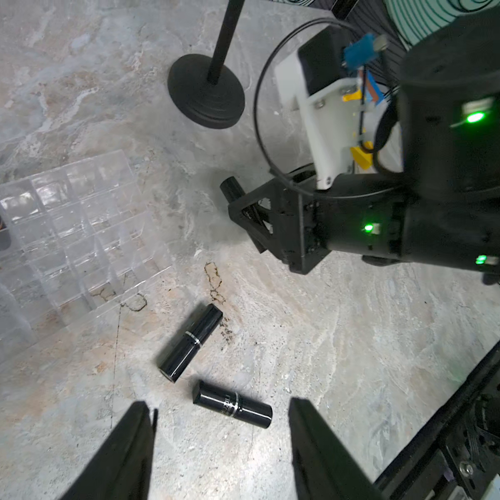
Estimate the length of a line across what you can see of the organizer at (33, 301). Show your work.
True span ≈ 14.2 cm
Edge pixels: (13, 182), (78, 324)
Apparent span = √((78 − 13)² + (324 − 182)²) = 156 px
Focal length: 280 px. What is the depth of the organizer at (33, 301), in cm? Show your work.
Distance = focal length × true span ÷ apparent span = 280 × 14.2 ÷ 156 = 25.5 cm
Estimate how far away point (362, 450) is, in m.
0.306
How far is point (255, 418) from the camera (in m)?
0.258
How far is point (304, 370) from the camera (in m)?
0.313
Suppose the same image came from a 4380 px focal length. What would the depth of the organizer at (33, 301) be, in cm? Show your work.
Distance = focal length × true span ÷ apparent span = 4380 × 14.2 ÷ 156 = 398.7 cm
